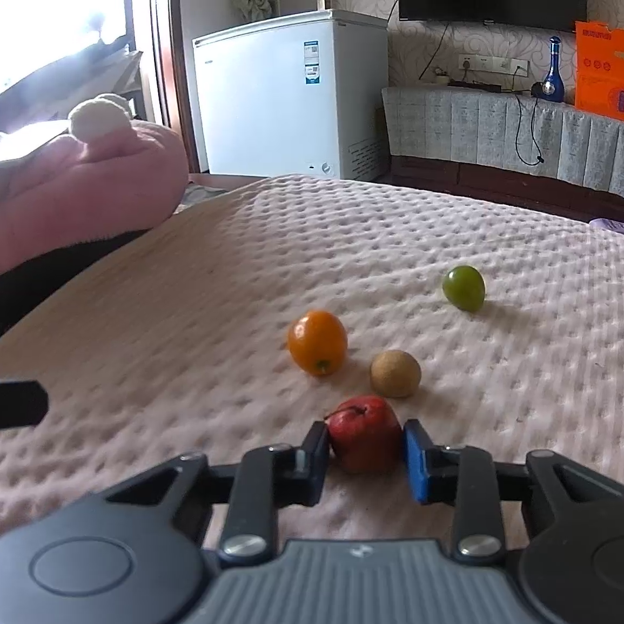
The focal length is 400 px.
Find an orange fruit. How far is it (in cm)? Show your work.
Location: (317, 342)
Opposite edges: (299, 319), (340, 368)
Size in the image = √((340 − 299)² + (368 − 319)²) = 64 px
Physical size ≈ 3.3 cm
Depth = focal length × physical size / size in the image = 400 × 3.3 / 64 = 20.6 cm
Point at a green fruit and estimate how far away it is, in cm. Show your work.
Location: (464, 288)
Opposite edges: (446, 274), (484, 300)
Size in the image = √((484 − 446)² + (300 − 274)²) = 46 px
Physical size ≈ 2.9 cm
Depth = focal length × physical size / size in the image = 400 × 2.9 / 46 = 25.2 cm
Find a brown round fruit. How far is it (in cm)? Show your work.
Location: (395, 381)
Opposite edges: (369, 374), (421, 374)
Size in the image = 421 − 369 = 52 px
Physical size ≈ 2.5 cm
Depth = focal length × physical size / size in the image = 400 × 2.5 / 52 = 19.2 cm
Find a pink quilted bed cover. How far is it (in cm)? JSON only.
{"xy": [520, 260], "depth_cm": 30.3}
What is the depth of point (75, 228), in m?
0.272
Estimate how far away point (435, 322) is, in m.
0.242
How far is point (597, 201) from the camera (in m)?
1.355
